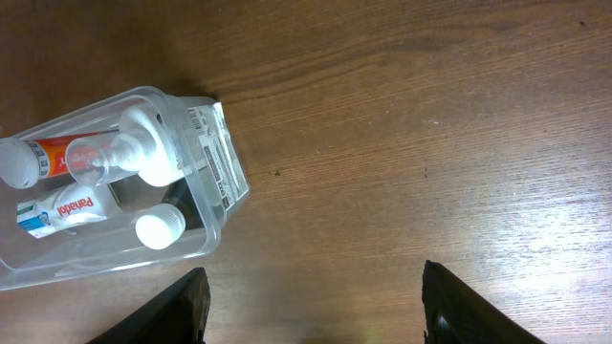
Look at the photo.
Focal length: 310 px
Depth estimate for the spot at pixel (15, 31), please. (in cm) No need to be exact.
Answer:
34cm
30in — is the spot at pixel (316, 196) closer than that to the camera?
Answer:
yep
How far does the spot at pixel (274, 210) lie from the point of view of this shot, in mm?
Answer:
329mm
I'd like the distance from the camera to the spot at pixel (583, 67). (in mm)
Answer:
233mm
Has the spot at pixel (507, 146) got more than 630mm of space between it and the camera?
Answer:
nope
